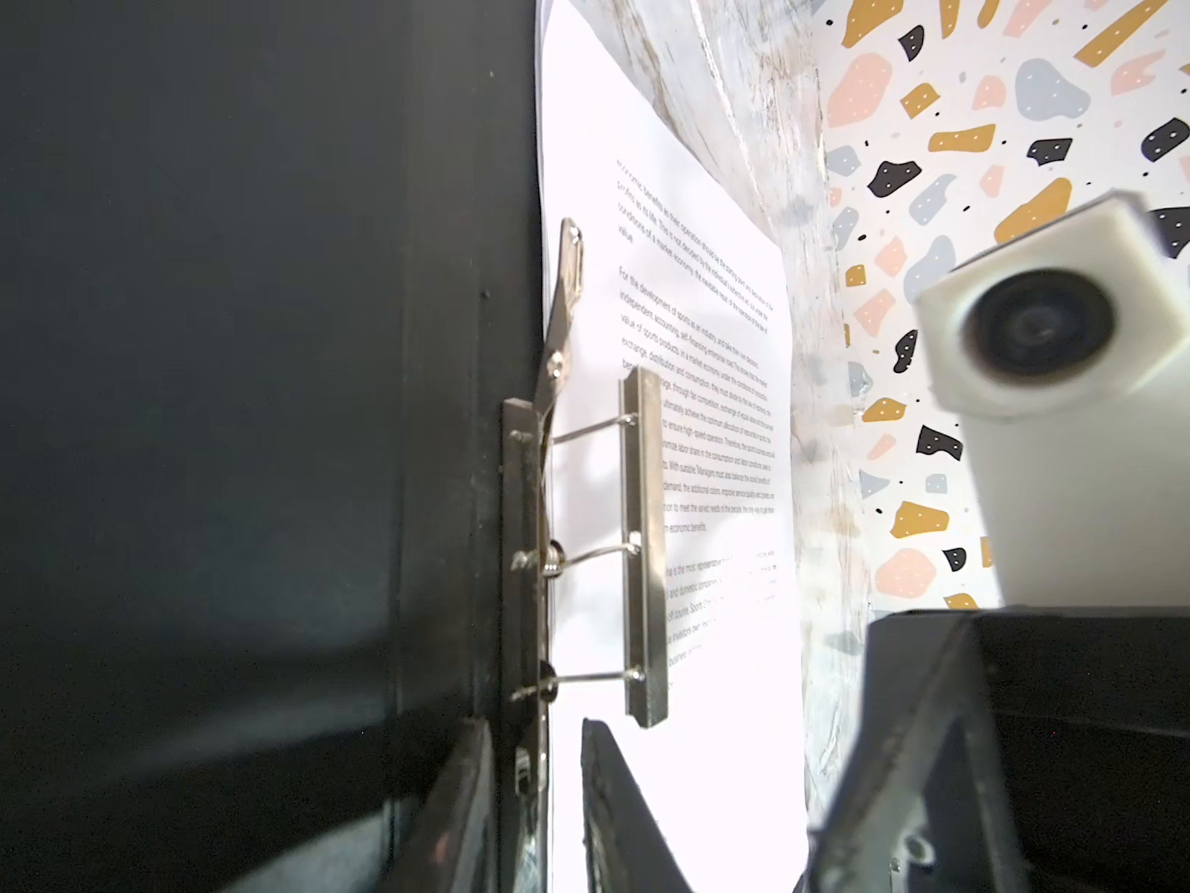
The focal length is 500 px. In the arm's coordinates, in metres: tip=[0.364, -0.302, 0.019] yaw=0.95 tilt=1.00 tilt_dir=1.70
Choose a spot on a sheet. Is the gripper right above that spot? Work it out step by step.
Sheet: at (684, 308)
Going straight down, the gripper lands at: (502, 749)
Offset right in the image ≈ 0.095 m
Offset up in the image ≈ 0.120 m
Image right, in the arm's axes = (cos(yaw), sin(yaw)) = (cos(0.95), sin(0.95)) = (0.582, 0.813)
Image up, in the arm's axes = (-sin(yaw), cos(yaw)) = (-0.813, 0.582)
Move = offset right × image right + offset up × image up = 0.095 × (0.582, 0.813) + 0.120 × (-0.813, 0.582) = (-0.042, 0.147) m
Target = tip + move = (0.364, -0.302) + (-0.042, 0.147) = (0.322, -0.155) m
Length of the move = √((-0.042)² + 0.147²) = 0.153 m
Lined up (within 0.02 m)? 0.153 ≥ 0.02, so no
